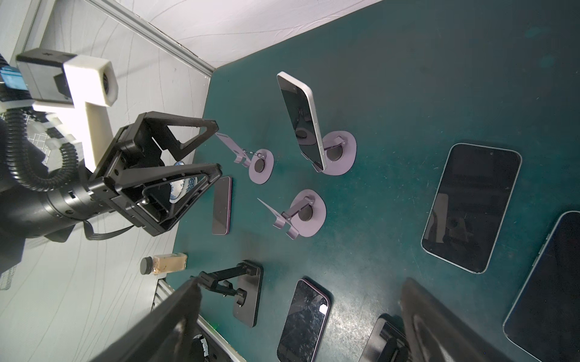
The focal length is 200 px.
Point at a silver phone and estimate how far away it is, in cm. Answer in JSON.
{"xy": [297, 92], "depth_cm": 25.0}
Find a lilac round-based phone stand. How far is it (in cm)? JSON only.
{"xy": [307, 228], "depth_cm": 40.4}
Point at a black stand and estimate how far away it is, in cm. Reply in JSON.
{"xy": [248, 272], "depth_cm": 43.8}
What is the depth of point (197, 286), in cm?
9.7
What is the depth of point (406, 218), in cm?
30.9
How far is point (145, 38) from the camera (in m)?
0.616
